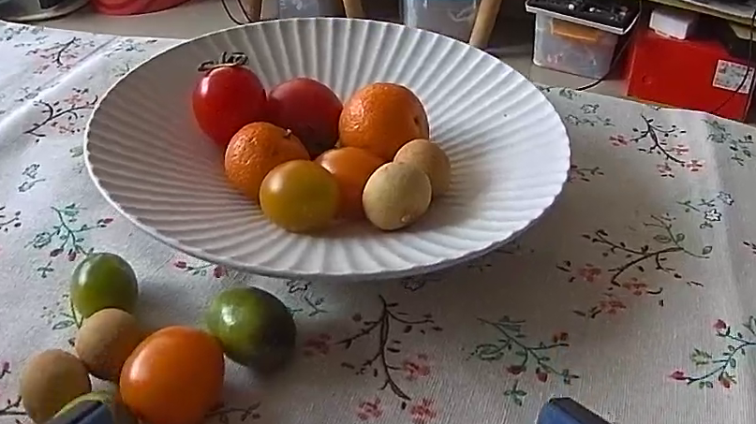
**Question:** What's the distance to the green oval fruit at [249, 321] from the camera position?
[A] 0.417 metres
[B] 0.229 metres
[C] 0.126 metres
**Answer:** B

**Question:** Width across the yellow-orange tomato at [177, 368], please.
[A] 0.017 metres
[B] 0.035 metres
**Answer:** B

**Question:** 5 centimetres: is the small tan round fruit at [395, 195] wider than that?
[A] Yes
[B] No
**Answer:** B

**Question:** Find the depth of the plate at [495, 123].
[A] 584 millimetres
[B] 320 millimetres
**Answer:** B

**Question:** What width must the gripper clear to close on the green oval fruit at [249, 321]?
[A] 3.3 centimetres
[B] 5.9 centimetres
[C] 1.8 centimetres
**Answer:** A

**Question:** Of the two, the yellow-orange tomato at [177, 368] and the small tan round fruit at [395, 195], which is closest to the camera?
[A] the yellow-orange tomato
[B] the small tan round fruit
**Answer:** A

